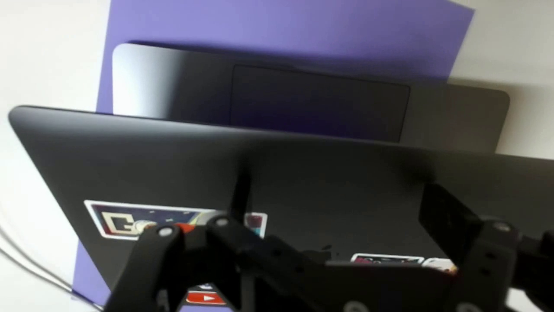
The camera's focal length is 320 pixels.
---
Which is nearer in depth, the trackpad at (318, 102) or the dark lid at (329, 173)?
The dark lid.
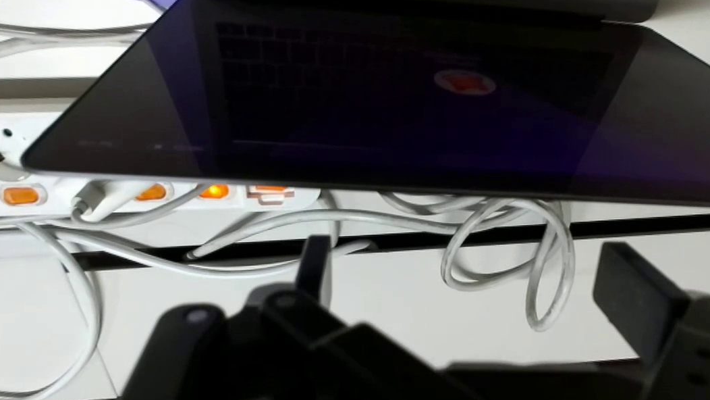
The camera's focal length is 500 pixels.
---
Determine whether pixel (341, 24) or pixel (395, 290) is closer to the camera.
Pixel (341, 24), by the look of it.
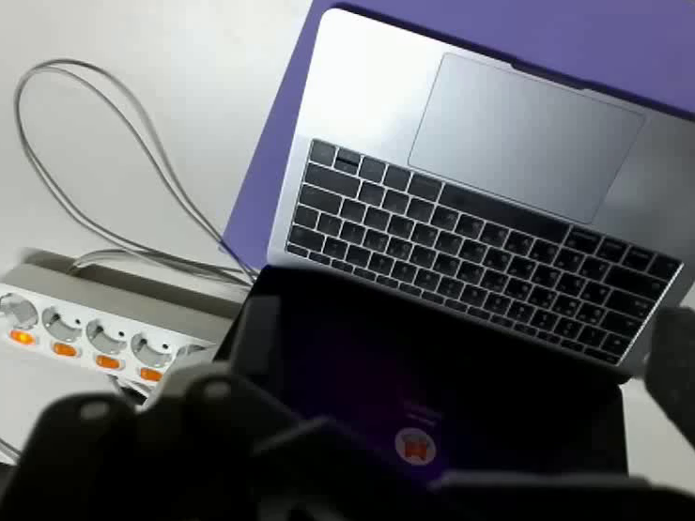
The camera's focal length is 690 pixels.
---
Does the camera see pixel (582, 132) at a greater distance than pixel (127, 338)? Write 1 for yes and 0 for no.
0
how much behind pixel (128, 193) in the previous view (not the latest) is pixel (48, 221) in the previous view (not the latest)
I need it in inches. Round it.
About 5 inches.
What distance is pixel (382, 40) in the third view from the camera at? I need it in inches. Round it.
18 inches or so.
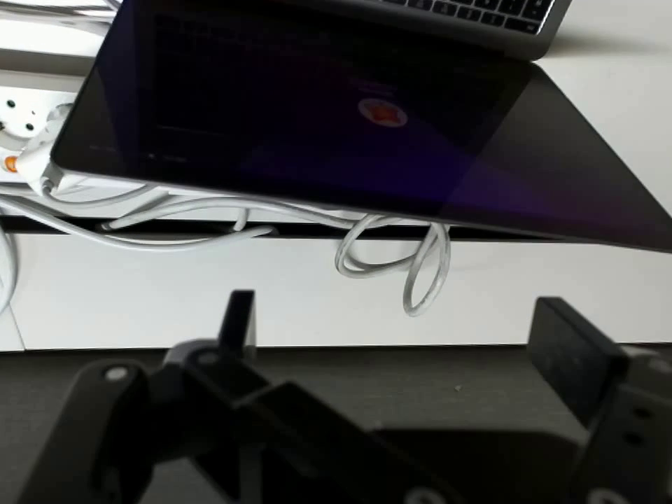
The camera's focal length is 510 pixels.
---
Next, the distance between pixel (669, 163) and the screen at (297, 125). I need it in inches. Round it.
16 inches or so.
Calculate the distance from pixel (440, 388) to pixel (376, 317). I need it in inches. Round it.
roughly 5 inches
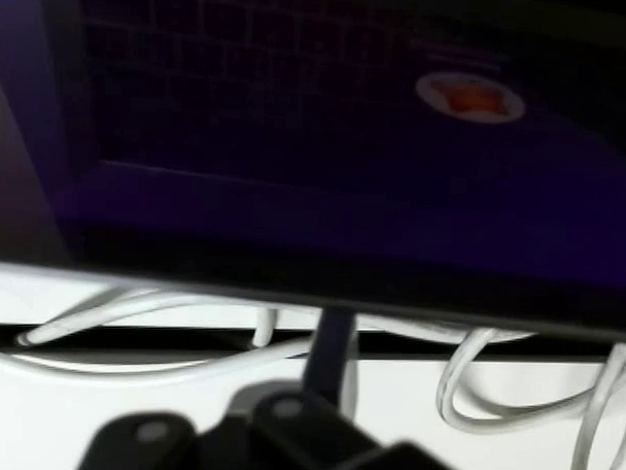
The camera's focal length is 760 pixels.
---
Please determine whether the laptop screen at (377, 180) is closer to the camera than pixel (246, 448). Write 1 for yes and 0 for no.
0
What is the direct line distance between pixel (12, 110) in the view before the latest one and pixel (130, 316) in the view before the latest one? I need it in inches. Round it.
~10 inches
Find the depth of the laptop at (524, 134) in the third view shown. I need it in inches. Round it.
18 inches from the camera.
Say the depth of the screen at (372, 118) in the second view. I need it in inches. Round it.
The depth is 7 inches.
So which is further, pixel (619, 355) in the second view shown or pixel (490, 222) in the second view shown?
Farther: pixel (619, 355) in the second view shown
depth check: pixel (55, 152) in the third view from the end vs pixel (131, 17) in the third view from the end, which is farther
My answer is pixel (55, 152) in the third view from the end.
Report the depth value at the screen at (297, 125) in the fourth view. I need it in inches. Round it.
The camera is 10 inches from the screen at (297, 125) in the fourth view.
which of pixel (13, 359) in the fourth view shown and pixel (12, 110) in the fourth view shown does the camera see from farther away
Pixel (13, 359) in the fourth view shown is further.
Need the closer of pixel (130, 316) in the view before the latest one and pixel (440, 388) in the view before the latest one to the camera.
The closer one is pixel (130, 316) in the view before the latest one.
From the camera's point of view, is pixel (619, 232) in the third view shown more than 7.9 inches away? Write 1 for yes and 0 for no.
1
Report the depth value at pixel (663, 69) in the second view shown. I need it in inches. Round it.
It's about 10 inches away.
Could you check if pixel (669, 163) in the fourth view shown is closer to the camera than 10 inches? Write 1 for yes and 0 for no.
0
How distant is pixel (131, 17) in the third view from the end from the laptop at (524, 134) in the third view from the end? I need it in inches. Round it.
About 11 inches.
